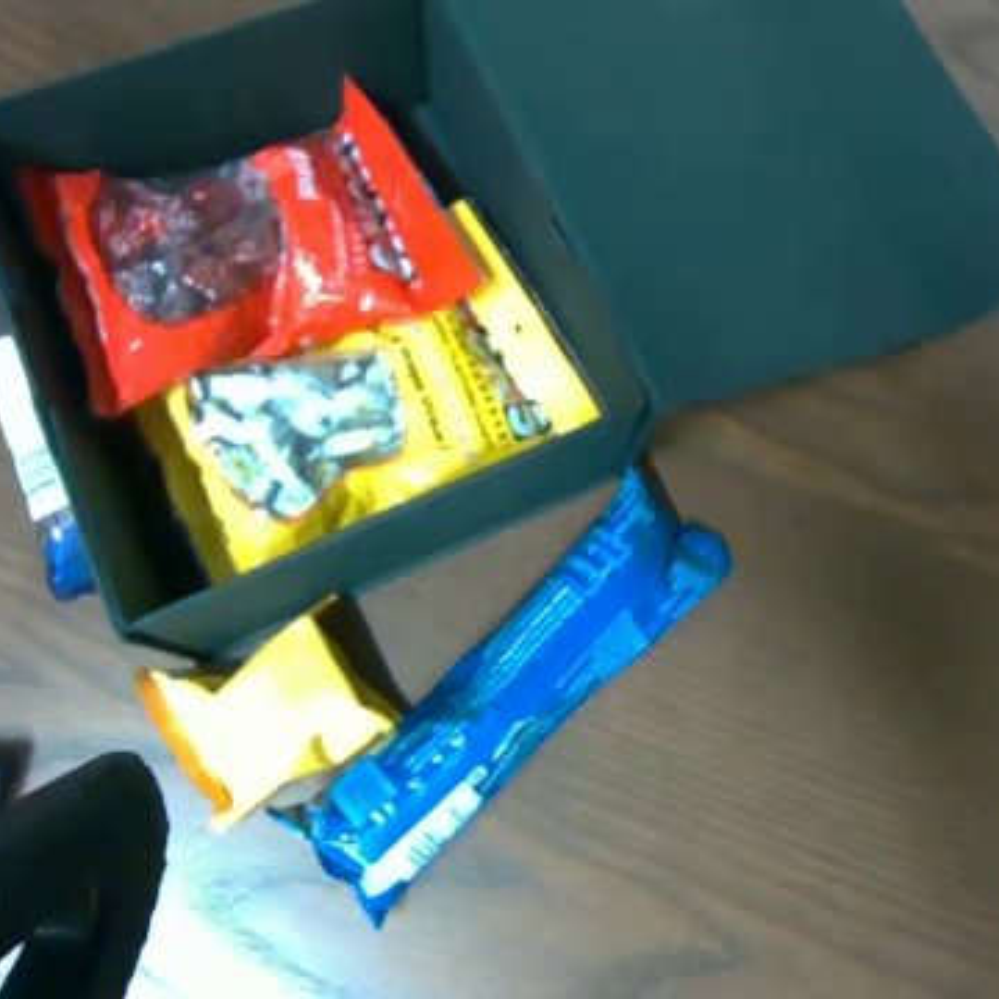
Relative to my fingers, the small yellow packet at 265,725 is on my left.
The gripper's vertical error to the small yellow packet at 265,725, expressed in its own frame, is 5 in down.
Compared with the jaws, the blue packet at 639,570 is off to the right.
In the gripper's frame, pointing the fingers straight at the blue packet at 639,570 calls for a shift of 1 in right and 3 in down.
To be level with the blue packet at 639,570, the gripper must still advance 8 in.
